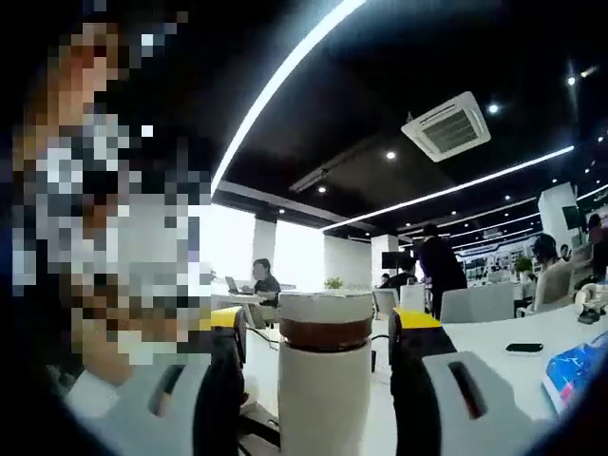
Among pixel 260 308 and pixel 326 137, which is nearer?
pixel 260 308

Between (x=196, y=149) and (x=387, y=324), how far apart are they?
3.50 meters

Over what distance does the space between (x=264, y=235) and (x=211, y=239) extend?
1360mm

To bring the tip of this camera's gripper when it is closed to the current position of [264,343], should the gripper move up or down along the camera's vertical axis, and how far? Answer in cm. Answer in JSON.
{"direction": "down", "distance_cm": 34.4}

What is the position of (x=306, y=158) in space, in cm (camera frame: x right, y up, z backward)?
(-13.4, 105.3, -322.5)

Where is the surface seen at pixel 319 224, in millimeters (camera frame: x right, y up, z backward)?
(151, -88, -5800)

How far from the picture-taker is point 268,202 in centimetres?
488.8

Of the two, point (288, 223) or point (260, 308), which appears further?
point (288, 223)

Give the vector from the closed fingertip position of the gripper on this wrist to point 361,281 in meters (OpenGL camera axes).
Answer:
(1.485, -1.859, -5.962)

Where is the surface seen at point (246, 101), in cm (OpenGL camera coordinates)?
(-83.3, 147.8, -204.6)

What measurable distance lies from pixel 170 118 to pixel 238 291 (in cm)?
263.7

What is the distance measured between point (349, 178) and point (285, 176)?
1.21 metres

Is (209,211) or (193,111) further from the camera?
(209,211)

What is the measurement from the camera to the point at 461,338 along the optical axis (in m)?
0.45

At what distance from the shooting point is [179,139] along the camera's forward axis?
2509mm

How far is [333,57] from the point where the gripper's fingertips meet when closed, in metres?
2.23

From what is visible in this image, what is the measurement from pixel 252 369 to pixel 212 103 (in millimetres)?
2727

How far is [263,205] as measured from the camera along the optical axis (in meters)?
4.96

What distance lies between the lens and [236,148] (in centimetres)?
236.2

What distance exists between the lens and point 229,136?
2.60 metres

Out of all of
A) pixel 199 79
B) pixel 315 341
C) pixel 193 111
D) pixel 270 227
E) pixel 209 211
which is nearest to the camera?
pixel 315 341

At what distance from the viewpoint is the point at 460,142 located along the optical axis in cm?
197.8

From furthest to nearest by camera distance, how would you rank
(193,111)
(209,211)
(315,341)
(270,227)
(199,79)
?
1. (270,227)
2. (209,211)
3. (193,111)
4. (199,79)
5. (315,341)

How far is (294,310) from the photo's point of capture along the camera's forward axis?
3.95 inches

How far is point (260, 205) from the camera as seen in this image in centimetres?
492.0

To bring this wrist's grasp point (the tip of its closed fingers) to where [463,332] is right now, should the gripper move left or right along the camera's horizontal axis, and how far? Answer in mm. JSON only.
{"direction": "right", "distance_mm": 536}

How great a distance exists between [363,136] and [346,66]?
116.5 centimetres
